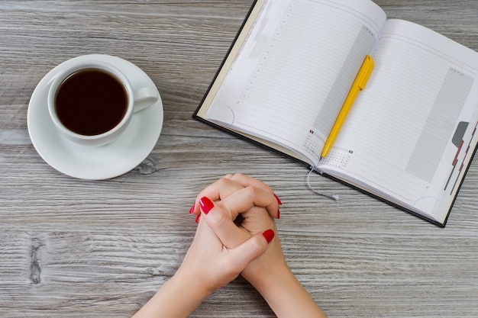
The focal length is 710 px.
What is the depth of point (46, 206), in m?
0.834
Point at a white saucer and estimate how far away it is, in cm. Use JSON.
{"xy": [92, 155], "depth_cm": 82.1}
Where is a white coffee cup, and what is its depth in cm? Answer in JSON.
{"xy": [95, 102], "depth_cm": 81.0}
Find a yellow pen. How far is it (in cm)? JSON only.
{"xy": [349, 102], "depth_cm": 88.0}
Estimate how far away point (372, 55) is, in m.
0.906
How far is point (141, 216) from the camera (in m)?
0.845
